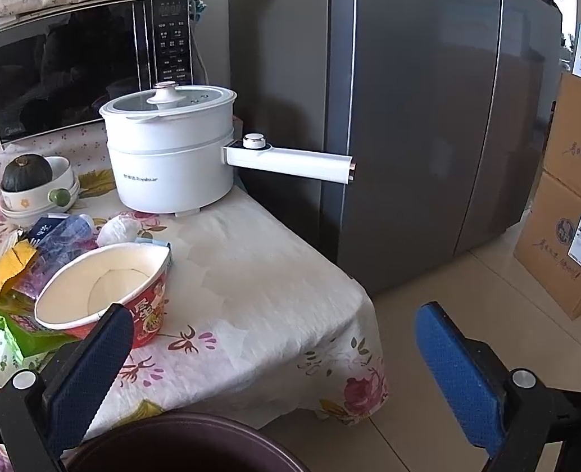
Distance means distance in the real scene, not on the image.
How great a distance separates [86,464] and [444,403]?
0.61m

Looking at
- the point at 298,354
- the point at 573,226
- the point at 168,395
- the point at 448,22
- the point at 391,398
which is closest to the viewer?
the point at 168,395

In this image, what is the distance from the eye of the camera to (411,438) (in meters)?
0.53

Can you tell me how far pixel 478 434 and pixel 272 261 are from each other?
0.40 meters

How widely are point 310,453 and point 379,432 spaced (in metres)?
0.13

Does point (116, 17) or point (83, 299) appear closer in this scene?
point (83, 299)

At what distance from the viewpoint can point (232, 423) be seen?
0.948 feet

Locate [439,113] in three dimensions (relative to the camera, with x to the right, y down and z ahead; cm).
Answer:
(28.6, -22.8, 58.8)

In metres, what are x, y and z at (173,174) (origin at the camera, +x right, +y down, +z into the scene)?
(-0.177, -0.092, 0.499)

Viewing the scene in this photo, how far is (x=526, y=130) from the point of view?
31.18 inches

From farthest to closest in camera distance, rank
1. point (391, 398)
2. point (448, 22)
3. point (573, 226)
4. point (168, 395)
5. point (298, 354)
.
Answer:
point (573, 226) → point (391, 398) → point (448, 22) → point (298, 354) → point (168, 395)

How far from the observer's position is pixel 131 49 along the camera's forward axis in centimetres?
56.3

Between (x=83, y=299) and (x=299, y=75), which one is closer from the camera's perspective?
(x=83, y=299)

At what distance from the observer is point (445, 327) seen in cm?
9.2

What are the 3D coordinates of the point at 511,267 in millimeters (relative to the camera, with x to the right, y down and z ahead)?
(687, 108, 920)

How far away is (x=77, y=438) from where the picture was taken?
0.212 feet

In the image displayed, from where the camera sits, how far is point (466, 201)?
0.79 m

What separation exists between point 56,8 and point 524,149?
4.021 feet

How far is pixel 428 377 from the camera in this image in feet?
2.08

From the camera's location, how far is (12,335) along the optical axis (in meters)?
0.23

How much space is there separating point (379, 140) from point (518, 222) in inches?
34.38

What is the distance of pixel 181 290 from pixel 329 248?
33.7 cm

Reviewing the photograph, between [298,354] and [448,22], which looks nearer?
[298,354]
